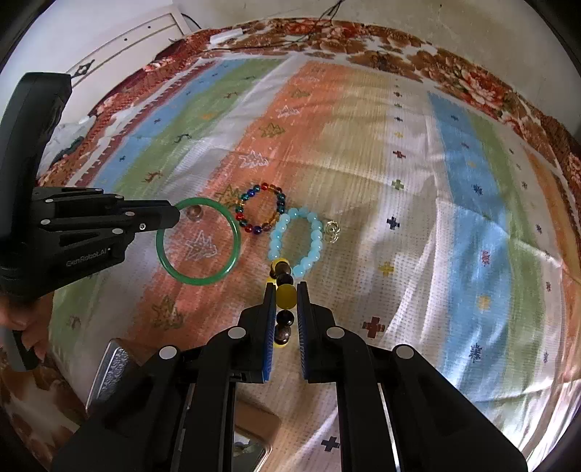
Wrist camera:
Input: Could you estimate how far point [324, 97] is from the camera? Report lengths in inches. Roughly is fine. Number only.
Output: 14
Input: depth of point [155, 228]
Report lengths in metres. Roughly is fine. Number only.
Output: 0.14
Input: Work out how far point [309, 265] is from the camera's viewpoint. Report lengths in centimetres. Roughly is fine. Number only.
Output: 21
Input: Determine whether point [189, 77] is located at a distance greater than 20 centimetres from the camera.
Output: yes
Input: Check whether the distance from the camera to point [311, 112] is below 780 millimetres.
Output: yes
